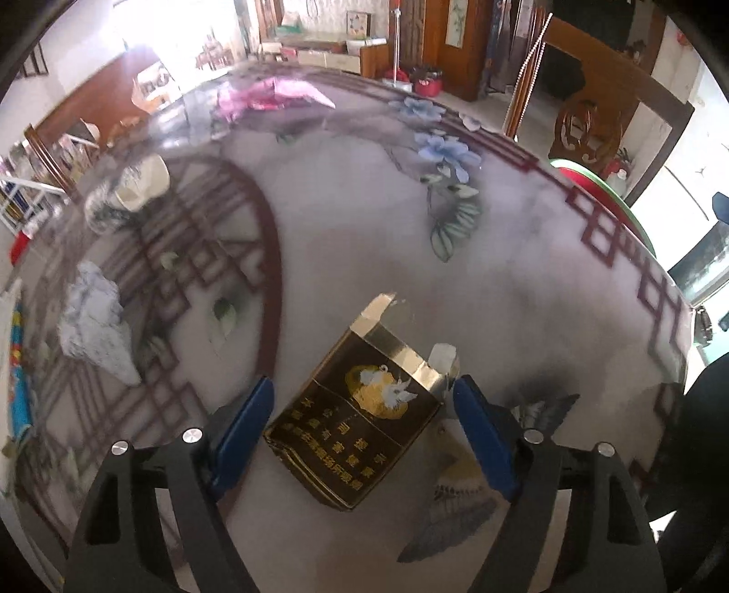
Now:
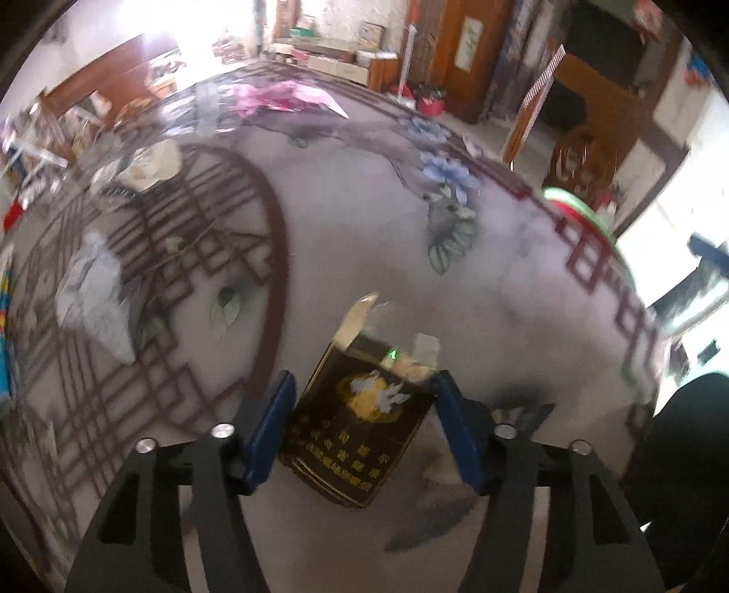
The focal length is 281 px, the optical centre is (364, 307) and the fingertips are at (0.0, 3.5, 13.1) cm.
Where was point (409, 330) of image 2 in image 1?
[414, 328]
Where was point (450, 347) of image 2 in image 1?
[461, 340]
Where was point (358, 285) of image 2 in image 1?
[356, 282]
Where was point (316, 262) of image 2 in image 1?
[311, 263]
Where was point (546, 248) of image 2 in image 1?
[557, 222]
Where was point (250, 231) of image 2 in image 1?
[242, 237]
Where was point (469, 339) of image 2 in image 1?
[479, 328]
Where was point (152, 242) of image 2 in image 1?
[148, 260]
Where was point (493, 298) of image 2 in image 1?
[503, 281]
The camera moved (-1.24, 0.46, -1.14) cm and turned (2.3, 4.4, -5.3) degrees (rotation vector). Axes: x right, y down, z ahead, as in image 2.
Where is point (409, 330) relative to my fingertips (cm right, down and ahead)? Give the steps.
Same point in image 1: (414, 328)
Lens distortion: small
Without the rotation = (414, 328) rotated by (-2.3, -4.4, 5.3) degrees = (390, 343)
Shift in x = 390 − 409 = -19 px
Pixels from centre = 390 − 364 = 26 px
Depth = (focal length × move right − pixels from centre × move ahead) / shift = (281 × (-1.24) − 26 × (-1.14)) / (-19) = (-348.44 − (-29.64)) / (-19) = -318.8 / (-19) = 16.8 cm
Right of the camera = (x − centre x) × depth / focal length = (409 − 364) × 16.8 / 281 = 2.7 cm
Down from the camera = (y − centre y) × depth / focal length = (330 − 307) × 16.8 / 281 = 1.4 cm
From the fingertips = (right, down, depth) − fingertips = (2.7, 1.4, 16.8) − (0.0, 3.5, 13.1) = (2.7, -2.1, 3.7) cm
Between the fingers? no
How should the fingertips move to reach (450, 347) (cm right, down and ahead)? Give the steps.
Same point in image 1: (461, 340)
Lens distortion: small
Without the rotation = (461, 340) rotated by (-2.3, -4.4, 5.3) degrees = (434, 358)
Shift in x = 434 − 450 = -16 px
Pixels from centre = 434 − 364 = 70 px
Depth = (focal length × move right − pixels from centre × move ahead) / shift = (281 × (-1.24) − 70 × (-1.14)) / (-16) = (-348.44 − (-79.8)) / (-16) = -268.64 / (-16) = 16.8 cm
Right of the camera ≈ 5.4 cm
Down from the camera ≈ 2.5 cm
From the fingertips = (right, down, depth) − fingertips = (5.4, 2.5, 16.8) − (0.0, 3.5, 13.1) = (5.4, -1.0, 3.7) cm
Between the fingers? no
